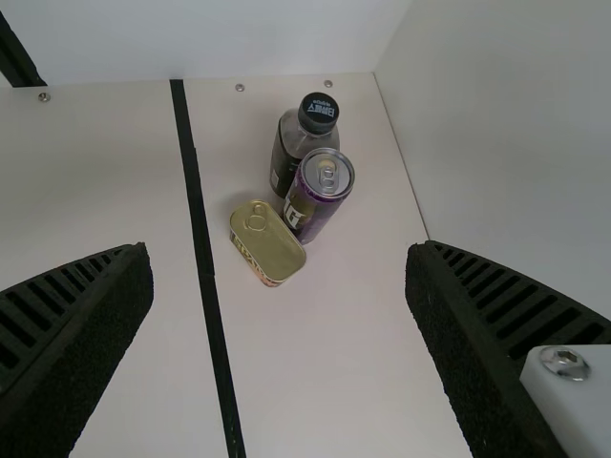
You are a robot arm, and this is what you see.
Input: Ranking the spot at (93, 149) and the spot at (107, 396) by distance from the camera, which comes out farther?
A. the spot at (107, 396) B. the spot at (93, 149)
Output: B
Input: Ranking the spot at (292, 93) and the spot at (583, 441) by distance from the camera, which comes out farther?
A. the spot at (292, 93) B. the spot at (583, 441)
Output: A
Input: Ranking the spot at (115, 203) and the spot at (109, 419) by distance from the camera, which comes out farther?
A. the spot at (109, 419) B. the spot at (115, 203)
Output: B
